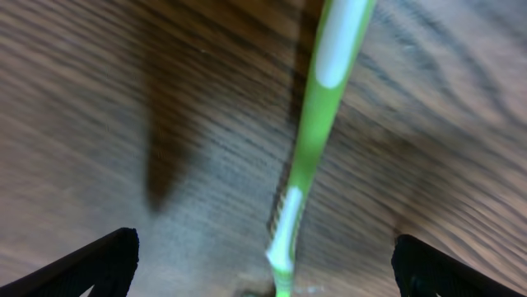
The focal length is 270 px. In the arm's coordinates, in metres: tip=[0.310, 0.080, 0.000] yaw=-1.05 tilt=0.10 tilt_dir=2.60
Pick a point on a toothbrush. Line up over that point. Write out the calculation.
Toothbrush: pixel (344, 19)
Going straight down, the gripper lands at: (263, 228)
Gap right in the image ≈ 0.018 m
Gap up in the image ≈ 0.073 m
Image right, in the arm's axes = (cos(yaw), sin(yaw)) = (cos(-1.05), sin(-1.05)) = (0.498, -0.867)
Image up, in the arm's axes = (-sin(yaw), cos(yaw)) = (0.867, 0.498)
Move = gap right × image right + gap up × image up = 0.018 × (0.498, -0.867) + 0.073 × (0.867, 0.498) = (0.072, 0.021) m
Goal = tip + move = (0.310, 0.080) + (0.072, 0.021) = (0.382, 0.101) m
Length of the move = √(0.072² + 0.021²) = 0.075 m
Already lined up (within 0.02 m)? 0.075 ≥ 0.02, so no
